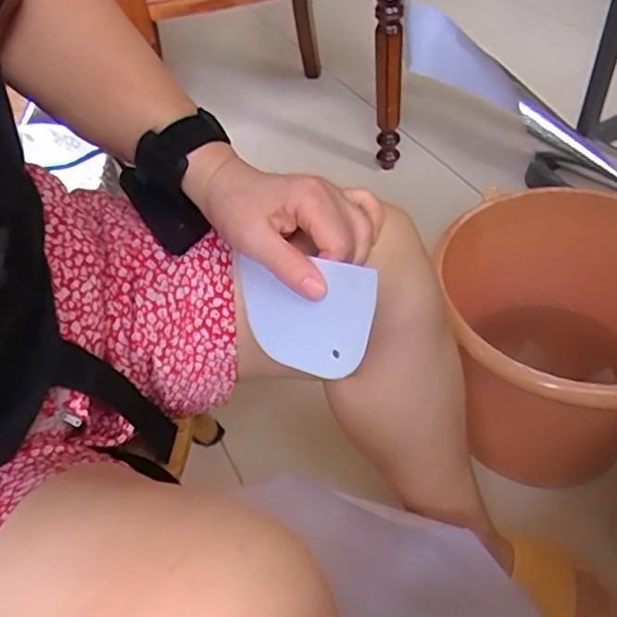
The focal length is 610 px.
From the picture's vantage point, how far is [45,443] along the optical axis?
14.81 inches

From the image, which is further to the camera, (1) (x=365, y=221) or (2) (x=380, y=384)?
(2) (x=380, y=384)

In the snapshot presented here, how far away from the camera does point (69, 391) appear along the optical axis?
14.80 inches

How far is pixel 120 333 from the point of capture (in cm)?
43.6

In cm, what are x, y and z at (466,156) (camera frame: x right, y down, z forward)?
(29.9, -28.9, 116.2)

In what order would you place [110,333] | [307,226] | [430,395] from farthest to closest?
1. [430,395]
2. [110,333]
3. [307,226]

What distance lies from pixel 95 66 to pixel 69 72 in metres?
0.017

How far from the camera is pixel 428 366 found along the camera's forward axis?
1.543 ft

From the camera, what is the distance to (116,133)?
0.388m

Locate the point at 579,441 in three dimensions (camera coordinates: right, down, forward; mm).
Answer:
(289, 142, 655)

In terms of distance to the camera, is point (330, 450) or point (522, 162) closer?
point (330, 450)

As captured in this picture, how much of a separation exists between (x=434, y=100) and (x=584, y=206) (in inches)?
27.65

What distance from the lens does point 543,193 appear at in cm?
68.3

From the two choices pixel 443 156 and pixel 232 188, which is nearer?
pixel 232 188

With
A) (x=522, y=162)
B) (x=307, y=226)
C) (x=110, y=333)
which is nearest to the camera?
(x=307, y=226)

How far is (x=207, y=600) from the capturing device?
0.247 metres

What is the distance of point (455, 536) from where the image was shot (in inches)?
20.57

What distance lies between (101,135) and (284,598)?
29.5 cm

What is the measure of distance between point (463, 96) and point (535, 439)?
2.683ft

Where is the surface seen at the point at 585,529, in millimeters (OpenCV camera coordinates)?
(306, 244, 677)

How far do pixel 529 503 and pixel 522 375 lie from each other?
255mm

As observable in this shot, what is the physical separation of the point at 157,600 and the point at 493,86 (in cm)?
114.5

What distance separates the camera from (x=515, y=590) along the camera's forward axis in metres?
0.536
